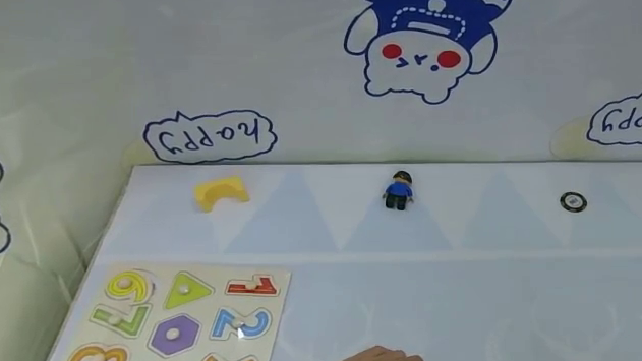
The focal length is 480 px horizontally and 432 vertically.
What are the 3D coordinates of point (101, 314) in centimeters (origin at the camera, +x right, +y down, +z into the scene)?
(-24.6, 17.6, 62.4)

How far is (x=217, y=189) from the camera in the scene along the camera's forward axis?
702 mm

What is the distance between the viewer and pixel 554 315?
1.703ft

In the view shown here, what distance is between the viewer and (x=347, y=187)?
710mm

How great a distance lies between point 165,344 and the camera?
0.582 m

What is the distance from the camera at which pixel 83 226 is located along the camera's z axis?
28.75 inches

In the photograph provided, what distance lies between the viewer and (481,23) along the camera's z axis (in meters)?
0.568

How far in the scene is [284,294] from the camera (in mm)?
608

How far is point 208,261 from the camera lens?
25.96 inches

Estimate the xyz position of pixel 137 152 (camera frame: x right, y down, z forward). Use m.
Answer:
(-0.248, -0.039, 0.779)

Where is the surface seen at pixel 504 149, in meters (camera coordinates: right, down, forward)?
(0.273, -0.056, 0.693)

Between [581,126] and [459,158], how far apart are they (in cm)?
18.9

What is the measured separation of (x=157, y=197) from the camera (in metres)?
0.739

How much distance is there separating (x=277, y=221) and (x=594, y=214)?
17.57 inches

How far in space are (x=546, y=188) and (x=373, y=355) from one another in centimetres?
38.0
